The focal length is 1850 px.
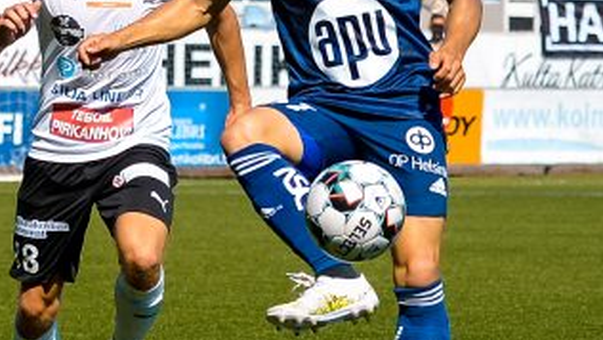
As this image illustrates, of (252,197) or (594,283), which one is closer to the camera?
(252,197)

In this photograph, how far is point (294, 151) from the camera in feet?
19.7

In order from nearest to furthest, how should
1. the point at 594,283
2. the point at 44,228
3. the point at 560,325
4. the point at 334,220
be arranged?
the point at 334,220 → the point at 44,228 → the point at 560,325 → the point at 594,283

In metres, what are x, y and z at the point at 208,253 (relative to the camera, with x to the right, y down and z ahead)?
(-0.73, 0.66, 14.61)

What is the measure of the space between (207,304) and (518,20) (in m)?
14.8

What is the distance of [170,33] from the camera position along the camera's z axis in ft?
20.5

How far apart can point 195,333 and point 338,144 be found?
4.19 meters

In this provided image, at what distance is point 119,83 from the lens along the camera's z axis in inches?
278

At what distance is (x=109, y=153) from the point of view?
7003mm

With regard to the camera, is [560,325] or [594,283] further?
[594,283]

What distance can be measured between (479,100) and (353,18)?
18.4m

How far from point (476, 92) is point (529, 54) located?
0.95 metres

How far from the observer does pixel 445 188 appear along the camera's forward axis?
19.8ft

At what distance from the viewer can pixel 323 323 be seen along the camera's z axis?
5500mm

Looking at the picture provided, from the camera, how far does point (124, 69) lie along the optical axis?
7.07 metres

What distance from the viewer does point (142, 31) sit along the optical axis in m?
6.20

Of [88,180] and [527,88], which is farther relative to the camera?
[527,88]

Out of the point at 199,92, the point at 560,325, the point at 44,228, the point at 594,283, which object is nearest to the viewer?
the point at 44,228

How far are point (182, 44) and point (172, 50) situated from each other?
275 mm

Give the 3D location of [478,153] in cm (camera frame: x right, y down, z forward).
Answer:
(230, -21, 2441)

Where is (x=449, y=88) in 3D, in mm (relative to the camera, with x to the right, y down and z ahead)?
(460, -253, 5808)

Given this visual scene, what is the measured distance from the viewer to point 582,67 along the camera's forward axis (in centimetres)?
2493

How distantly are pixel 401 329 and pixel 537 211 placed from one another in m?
13.5
